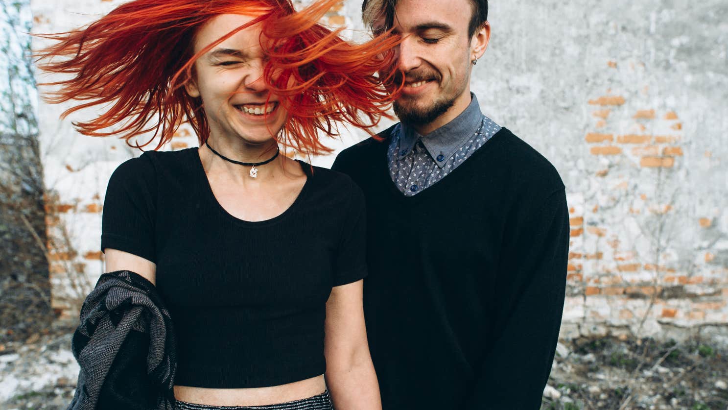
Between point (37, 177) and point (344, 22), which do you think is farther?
point (37, 177)

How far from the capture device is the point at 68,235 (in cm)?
445

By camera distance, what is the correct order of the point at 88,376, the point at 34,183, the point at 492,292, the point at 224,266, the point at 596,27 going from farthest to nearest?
1. the point at 34,183
2. the point at 596,27
3. the point at 492,292
4. the point at 224,266
5. the point at 88,376

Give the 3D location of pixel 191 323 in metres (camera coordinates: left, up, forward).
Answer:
(0.42, -0.29, 1.42)

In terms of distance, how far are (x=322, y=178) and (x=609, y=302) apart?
3.54 m

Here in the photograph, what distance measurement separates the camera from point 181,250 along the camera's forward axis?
4.57 feet

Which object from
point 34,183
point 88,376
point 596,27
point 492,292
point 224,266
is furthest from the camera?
point 34,183

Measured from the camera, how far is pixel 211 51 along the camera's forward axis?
4.79ft

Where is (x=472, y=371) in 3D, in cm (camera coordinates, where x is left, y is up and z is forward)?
(-33, -51, 169)

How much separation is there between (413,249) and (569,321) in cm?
320

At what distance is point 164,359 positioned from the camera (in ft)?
4.24

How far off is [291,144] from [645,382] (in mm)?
3325

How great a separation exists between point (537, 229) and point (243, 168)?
841 mm

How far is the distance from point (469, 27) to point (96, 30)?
109 cm

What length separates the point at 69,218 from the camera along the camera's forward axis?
177 inches

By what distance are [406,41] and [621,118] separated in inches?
122

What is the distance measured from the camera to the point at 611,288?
4357mm

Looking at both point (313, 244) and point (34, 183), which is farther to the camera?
point (34, 183)

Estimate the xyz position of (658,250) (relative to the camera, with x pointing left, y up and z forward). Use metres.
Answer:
(-2.22, -0.34, 4.11)

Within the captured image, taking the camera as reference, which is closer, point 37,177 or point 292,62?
point 292,62

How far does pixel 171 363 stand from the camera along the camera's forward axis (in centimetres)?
130

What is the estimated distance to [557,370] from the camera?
4105 mm

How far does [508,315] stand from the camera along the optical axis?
63.2 inches
